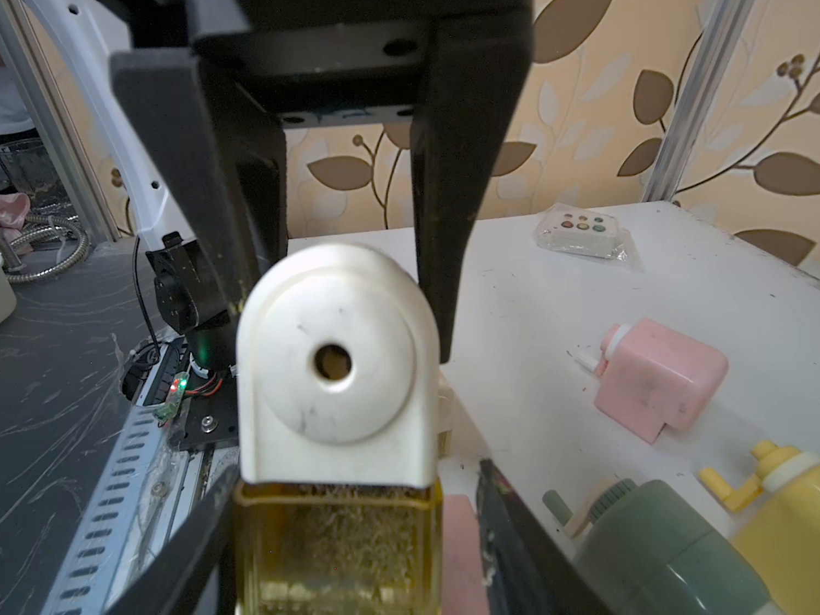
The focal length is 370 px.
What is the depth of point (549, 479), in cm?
29.1
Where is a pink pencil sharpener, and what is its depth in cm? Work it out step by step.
Position in the image: (659, 372)
Opposite edges: (628, 429), (677, 331)
Size in the image = sqrt((677 - 628)^2 + (429 - 331)^2) = 110 px
True size: about 8.6 cm
Depth = focal length * true size / size in the image = 370 * 8.6 / 110 = 28.9 cm
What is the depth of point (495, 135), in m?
0.088
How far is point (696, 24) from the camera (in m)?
0.593
